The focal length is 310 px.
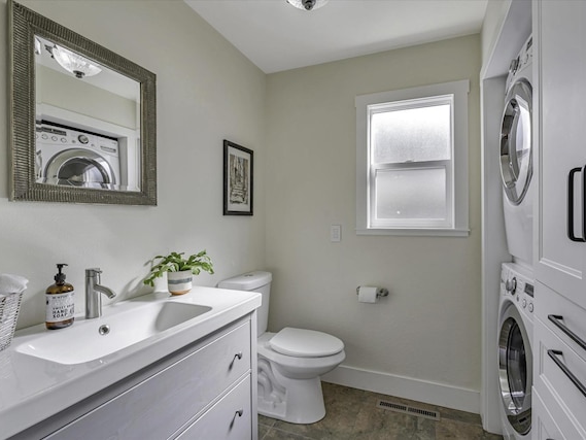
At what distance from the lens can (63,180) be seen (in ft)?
4.03

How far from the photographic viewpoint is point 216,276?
2.08 meters

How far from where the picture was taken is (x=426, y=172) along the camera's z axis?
224 centimetres

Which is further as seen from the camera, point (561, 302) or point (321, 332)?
point (321, 332)

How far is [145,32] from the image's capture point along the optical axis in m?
1.59

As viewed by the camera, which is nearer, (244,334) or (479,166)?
(244,334)

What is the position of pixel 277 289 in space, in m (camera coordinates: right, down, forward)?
(-0.13, 0.58, 2.60)

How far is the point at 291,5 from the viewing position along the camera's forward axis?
5.98 feet

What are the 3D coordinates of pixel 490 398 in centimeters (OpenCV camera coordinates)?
(119, 107, 180)

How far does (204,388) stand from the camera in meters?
1.23

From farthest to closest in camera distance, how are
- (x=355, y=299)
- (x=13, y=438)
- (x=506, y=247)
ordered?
1. (x=355, y=299)
2. (x=506, y=247)
3. (x=13, y=438)

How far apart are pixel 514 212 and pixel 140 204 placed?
1858 mm

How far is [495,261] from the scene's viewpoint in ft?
5.79

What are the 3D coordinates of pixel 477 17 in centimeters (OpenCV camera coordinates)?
(114, -126, 186)

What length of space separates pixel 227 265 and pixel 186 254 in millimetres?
388

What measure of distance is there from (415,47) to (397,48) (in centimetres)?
13

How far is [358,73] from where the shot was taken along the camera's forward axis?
2344mm

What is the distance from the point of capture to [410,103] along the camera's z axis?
2226mm

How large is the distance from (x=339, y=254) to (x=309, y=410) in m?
1.07

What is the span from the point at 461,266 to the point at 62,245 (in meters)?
2.20

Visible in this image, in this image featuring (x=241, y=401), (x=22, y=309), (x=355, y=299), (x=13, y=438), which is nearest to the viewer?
(x=13, y=438)

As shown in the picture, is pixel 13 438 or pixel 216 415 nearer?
pixel 13 438

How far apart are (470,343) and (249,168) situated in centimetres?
201
